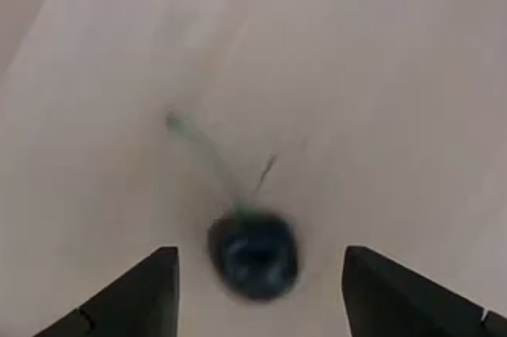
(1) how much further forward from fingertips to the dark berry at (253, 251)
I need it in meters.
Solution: 0.019
